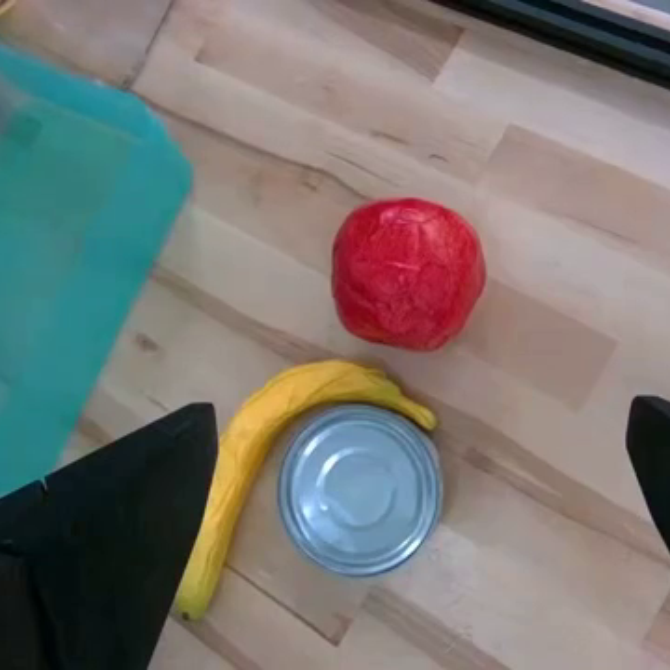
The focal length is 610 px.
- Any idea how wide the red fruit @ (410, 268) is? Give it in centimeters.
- Around 7.3 centimeters
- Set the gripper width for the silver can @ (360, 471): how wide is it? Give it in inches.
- Around 3.4 inches
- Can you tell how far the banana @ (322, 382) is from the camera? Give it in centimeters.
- Around 32.4 centimeters
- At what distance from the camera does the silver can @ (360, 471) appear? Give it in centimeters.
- Around 31.3 centimeters
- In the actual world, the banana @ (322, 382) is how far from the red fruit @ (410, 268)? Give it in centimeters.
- Around 8.5 centimeters
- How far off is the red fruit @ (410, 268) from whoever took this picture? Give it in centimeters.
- Around 27.6 centimeters
